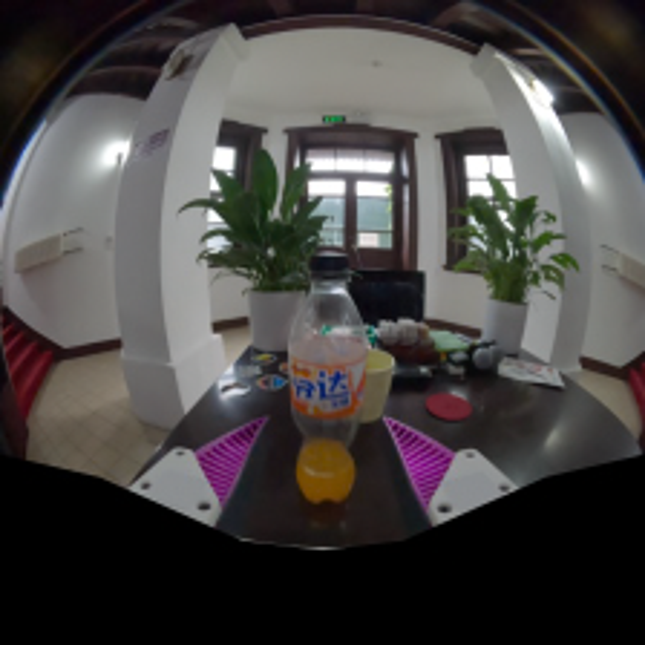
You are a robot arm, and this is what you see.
Query: hey which is further back, the surface at column 372, row 456 or the surface at column 401, row 295
Result: I'd go with the surface at column 401, row 295.
Query: How far from the surface at column 237, row 128 is the surface at column 208, row 131?
Result: Close to 2.5 metres.
Query: Distance from camera to the surface at column 237, row 128: does it exceed 2 metres? Write 1 for yes and 0 for no.
Result: 1
Query: Along the viewing direction, how far away is the surface at column 465, row 165?
Result: Estimated at 2.8 metres.
Query: Is the surface at column 309, row 131 nearer than 6.5 metres to the camera or not? Write 1 for yes and 0 for no.
Result: 1
Query: Depth of the surface at column 329, row 240 from the viewer?
Result: About 3.9 metres.
Query: How far away from the viewer does the surface at column 208, row 131 sit?
Result: Estimated at 1.1 metres.
Query: How far is the surface at column 401, row 295 to the surface at column 329, row 240?
Result: Estimated: 3.1 metres.
